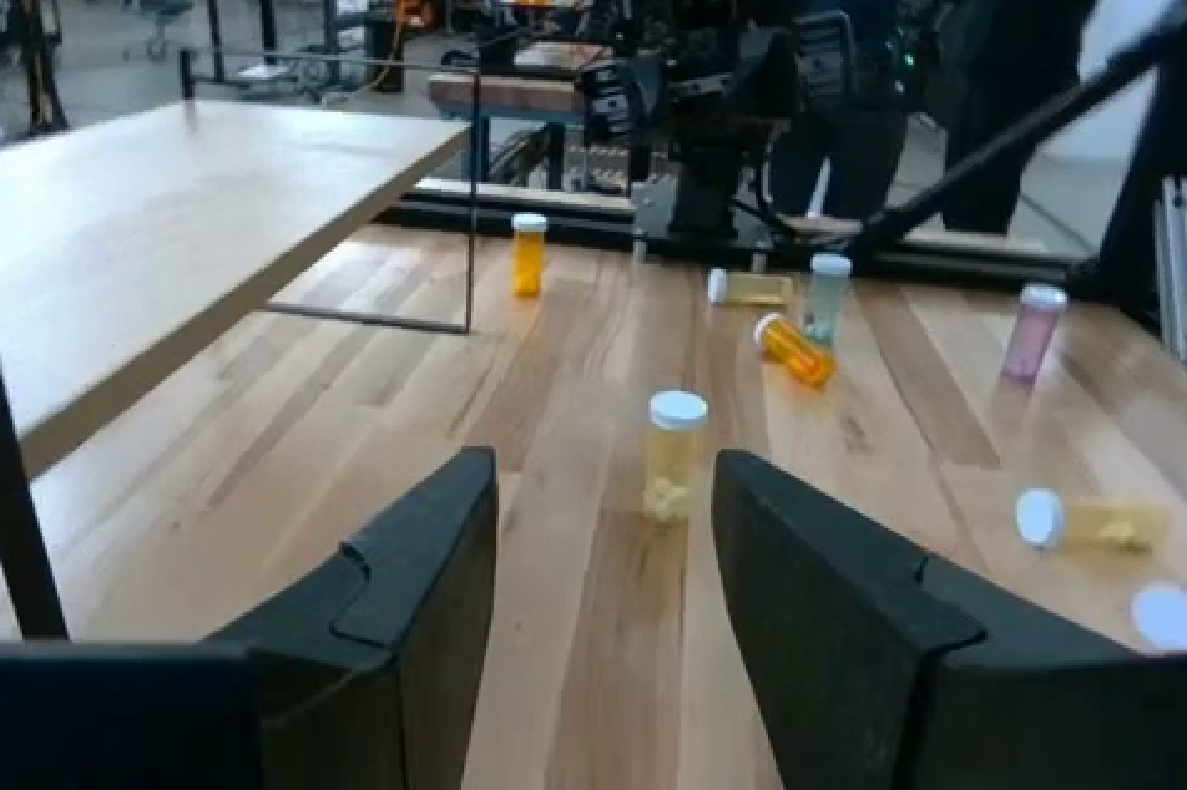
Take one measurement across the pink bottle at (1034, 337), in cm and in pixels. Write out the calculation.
Real span ≈ 6.7 cm
Edges: (1024, 379), (1047, 285)
Apparent span = √((1047 − 1024)² + (379 − 285)²) = 97 px
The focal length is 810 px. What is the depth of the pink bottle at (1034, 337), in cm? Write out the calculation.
Depth = focal length × real span ÷ apparent span = 810 × 6.7 ÷ 97 = 55.9 cm
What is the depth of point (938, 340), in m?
0.601
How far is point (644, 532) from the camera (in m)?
0.381
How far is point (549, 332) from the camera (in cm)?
57.7
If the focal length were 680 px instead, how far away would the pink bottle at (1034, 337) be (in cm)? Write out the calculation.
Depth = focal length × real span ÷ apparent span = 680 × 6.7 ÷ 97 = 47.0 cm
